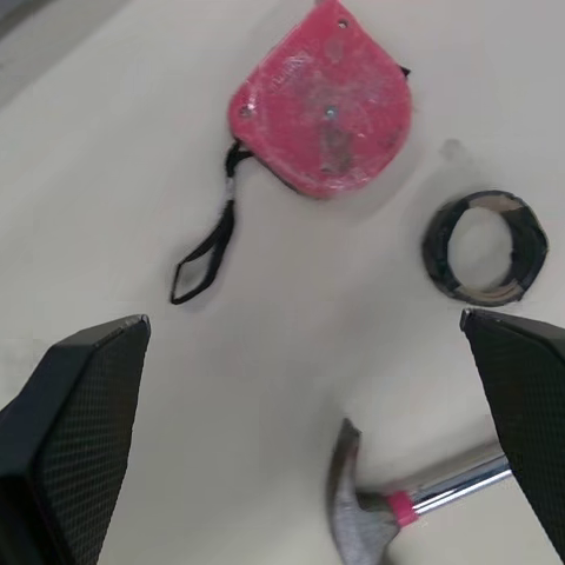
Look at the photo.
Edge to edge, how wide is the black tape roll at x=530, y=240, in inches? Approx. 1.7 in.
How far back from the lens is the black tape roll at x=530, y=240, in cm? Approx. 17.3 cm.
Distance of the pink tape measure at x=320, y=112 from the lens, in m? Approx. 0.164 m.
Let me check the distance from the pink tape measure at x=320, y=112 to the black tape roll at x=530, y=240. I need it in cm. Approx. 9.2 cm.
